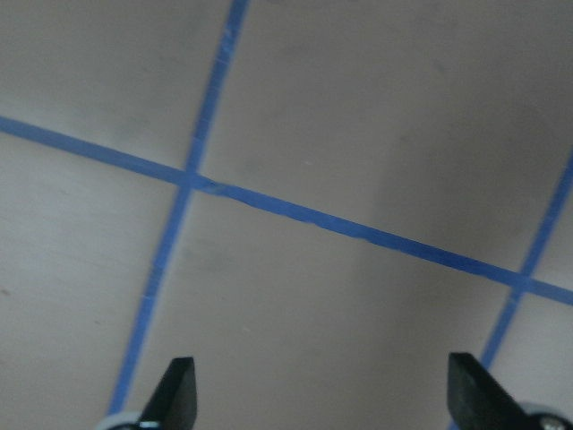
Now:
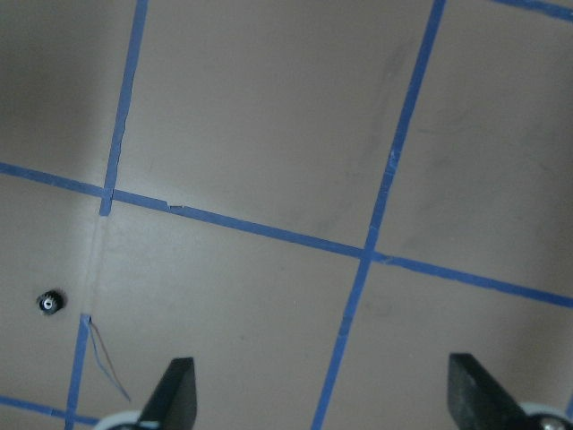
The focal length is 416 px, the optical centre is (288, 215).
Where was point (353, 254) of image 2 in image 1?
[168, 178]
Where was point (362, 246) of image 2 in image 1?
[181, 167]
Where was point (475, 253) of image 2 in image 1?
[340, 187]
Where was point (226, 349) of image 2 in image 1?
out of view
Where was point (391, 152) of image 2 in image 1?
[226, 30]
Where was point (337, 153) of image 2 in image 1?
[147, 24]
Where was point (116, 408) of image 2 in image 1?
out of view
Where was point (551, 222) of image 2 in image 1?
[447, 151]
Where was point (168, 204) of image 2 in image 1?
out of view
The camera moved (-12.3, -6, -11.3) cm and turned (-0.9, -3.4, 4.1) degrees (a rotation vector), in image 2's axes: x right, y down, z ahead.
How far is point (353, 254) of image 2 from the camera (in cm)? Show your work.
In image 1: (168, 178)
Lens distortion: small
Without the rotation = (168, 178) rotated by (0.9, 3.4, -4.1) degrees = (192, 180)
Disparity in x = 192 − 353 = -161 px
Pixels from centre = 192 − 288 = -96 px
Depth = (focal length × move right − pixels from centre × move ahead) ÷ disparity = (416 × (-12.3) − (-96) × (-11.3)) ÷ (-161) = (-5116.8 − 1084.8) ÷ (-161) = -6201.6 ÷ (-161) = 38.5 cm
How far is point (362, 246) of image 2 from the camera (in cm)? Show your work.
In image 1: (181, 167)
Lens distortion: small
Without the rotation = (181, 167) rotated by (0.9, 3.4, -4.1) degrees = (203, 168)
Disparity in x = 203 − 362 = -159 px
Pixels from centre = 203 − 288 = -85 px
Depth = (focal length × move right − pixels from centre × move ahead) ÷ disparity = (416 × (-12.3) − (-85) × (-11.3)) ÷ (-159) = (-5116.8 − 960.5) ÷ (-159) = -6077.3 ÷ (-159) = 38.2 cm
